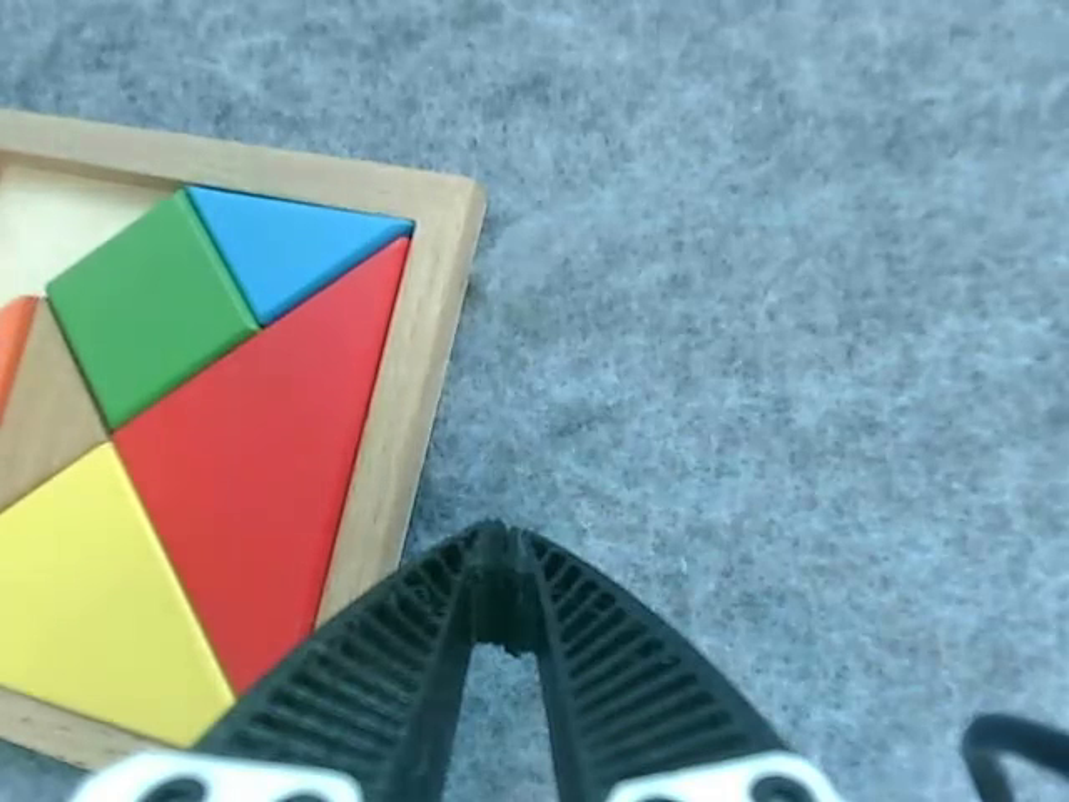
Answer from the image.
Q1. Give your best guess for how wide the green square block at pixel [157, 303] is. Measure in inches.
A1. Around 1.3 in

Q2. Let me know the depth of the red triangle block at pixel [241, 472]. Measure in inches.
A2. Around 5.4 in

